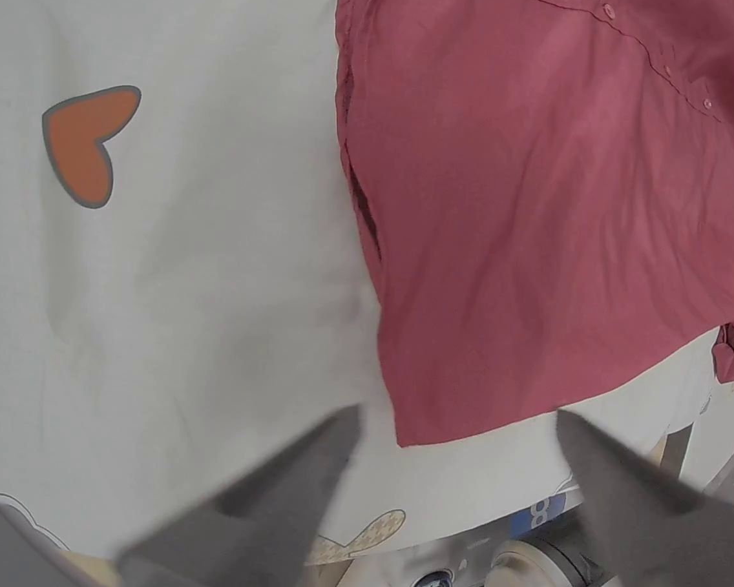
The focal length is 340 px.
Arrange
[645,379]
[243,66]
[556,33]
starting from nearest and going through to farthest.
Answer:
[243,66]
[556,33]
[645,379]

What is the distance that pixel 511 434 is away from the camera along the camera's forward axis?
0.171 metres

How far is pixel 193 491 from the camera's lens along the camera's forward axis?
12.5cm

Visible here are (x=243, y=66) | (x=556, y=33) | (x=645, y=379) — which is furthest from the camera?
(x=645, y=379)

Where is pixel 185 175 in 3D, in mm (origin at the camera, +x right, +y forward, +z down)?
(-64, 108, -37)

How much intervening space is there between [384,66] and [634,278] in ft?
0.609

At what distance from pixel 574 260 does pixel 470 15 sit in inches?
5.30

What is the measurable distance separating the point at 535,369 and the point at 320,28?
173 mm

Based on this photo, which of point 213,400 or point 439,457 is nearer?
point 213,400

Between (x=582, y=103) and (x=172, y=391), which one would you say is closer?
(x=172, y=391)

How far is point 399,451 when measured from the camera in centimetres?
15.0

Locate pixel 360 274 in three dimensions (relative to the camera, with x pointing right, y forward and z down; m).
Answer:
(-0.002, 0.131, -0.007)

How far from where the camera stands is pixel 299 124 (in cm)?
11.5

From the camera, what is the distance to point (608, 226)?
0.500 feet

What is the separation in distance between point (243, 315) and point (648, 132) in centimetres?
26.4

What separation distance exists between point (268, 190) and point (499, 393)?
0.122 m

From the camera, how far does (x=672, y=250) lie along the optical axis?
180mm

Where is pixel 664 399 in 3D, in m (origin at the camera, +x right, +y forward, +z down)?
(0.254, 0.219, 0.107)

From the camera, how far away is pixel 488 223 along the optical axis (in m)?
0.135

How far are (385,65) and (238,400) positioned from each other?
141 millimetres

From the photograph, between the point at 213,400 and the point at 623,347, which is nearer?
the point at 213,400

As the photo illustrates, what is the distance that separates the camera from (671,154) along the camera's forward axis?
17.2 centimetres

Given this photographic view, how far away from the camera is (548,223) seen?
14.2 centimetres
